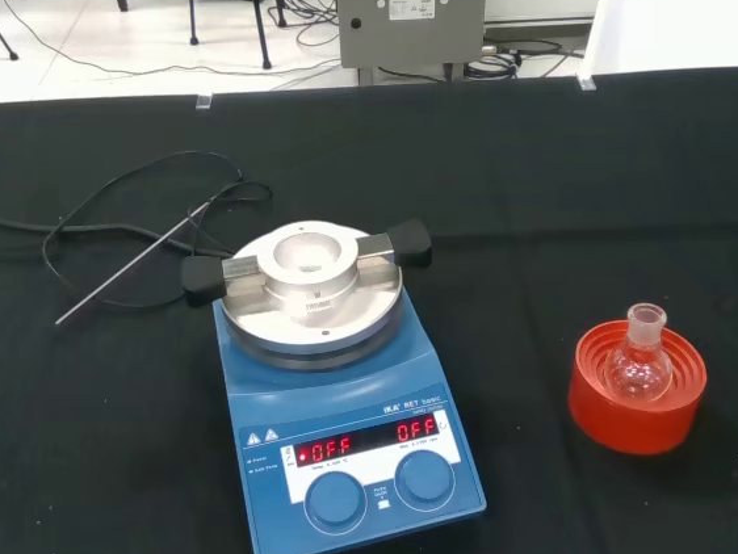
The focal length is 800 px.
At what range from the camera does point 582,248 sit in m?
0.790

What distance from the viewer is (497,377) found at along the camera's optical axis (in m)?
0.665

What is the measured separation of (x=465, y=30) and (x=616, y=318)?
1.918 metres

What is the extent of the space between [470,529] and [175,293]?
14.07 inches

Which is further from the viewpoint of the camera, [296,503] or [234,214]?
[234,214]

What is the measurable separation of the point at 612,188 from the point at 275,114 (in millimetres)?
420

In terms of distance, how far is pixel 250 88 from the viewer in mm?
2629

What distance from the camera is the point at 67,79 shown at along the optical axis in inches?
106.23

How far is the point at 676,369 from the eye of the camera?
60.8cm

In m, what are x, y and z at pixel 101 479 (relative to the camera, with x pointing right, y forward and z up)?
(-0.197, 0.599, -0.150)

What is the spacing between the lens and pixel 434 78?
2633mm

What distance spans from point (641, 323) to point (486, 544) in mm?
190

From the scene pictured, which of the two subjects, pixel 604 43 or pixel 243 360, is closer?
pixel 243 360

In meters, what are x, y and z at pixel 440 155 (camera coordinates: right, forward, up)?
(0.083, 0.928, 0.141)

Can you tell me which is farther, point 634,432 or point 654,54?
point 654,54

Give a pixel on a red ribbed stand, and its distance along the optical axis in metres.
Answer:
[633,427], 0.586 metres

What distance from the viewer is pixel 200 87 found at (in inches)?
104.04

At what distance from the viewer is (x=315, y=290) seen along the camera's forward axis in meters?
0.589
